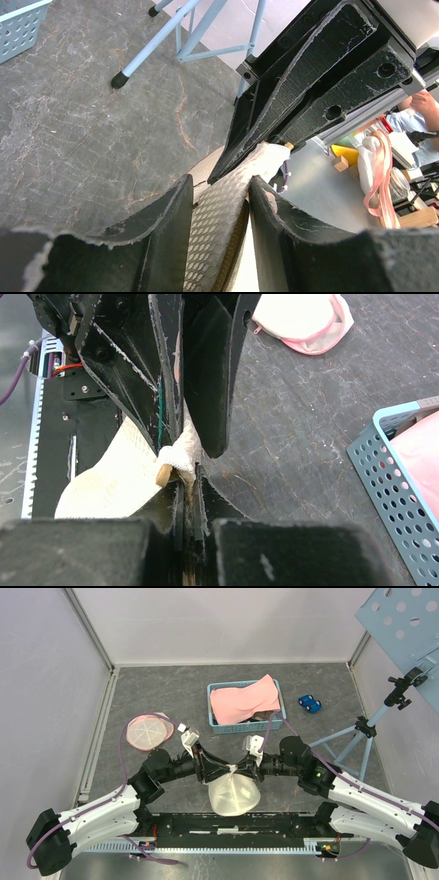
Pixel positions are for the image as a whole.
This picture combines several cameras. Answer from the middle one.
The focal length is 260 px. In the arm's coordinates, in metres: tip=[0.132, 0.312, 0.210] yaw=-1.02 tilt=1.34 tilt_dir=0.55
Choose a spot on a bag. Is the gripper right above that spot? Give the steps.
Bag: pixel (182, 453)
Where the gripper would land: (190, 523)
Offset right in the image ≈ -0.003 m
Offset up in the image ≈ -0.003 m
Image right, in the arm's axes = (cos(yaw), sin(yaw)) = (cos(-1.02), sin(-1.02)) = (0.523, -0.852)
Image up, in the arm's axes = (-sin(yaw), cos(yaw)) = (0.852, 0.523)
Move = offset right × image right + offset up × image up = -0.003 × (0.523, -0.852) + (-0.003) × (0.852, 0.523) = (-0.004, 0.001) m
Target = tip + move = (0.132, 0.312) + (-0.004, 0.001) = (0.128, 0.313) m
Distance to move = √((-0.004)² + 0.001²) = 0.004 m
Lined up (within 0.02 m)? 0.004 < 0.02, so yes
